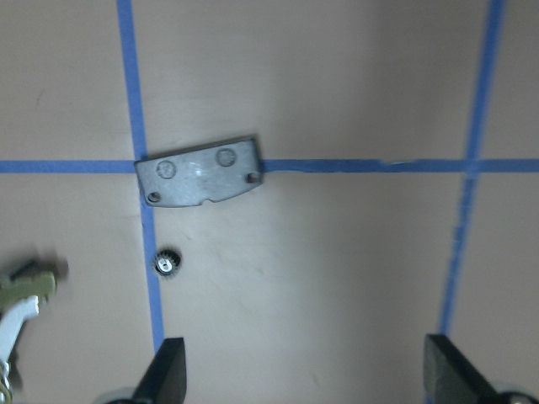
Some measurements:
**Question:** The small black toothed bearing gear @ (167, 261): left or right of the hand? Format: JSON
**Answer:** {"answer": "left"}

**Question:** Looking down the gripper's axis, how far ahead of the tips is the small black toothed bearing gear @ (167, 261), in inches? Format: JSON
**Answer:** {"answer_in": 5.8}

